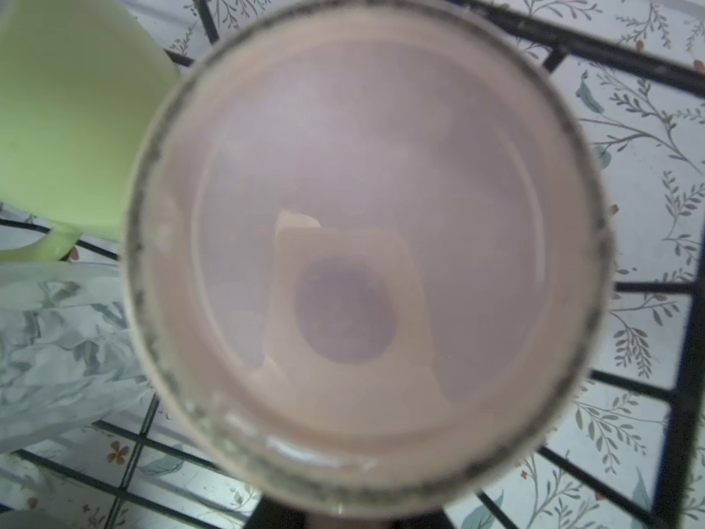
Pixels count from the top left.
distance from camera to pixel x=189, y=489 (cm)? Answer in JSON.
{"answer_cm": 17.5}
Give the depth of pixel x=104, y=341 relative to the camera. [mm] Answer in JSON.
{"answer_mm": 122}
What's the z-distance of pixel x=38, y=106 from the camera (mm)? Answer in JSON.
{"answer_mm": 76}
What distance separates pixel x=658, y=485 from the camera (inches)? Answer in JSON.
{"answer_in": 2.8}
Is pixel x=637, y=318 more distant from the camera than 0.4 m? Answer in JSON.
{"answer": false}
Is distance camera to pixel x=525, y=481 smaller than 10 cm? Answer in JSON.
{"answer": false}
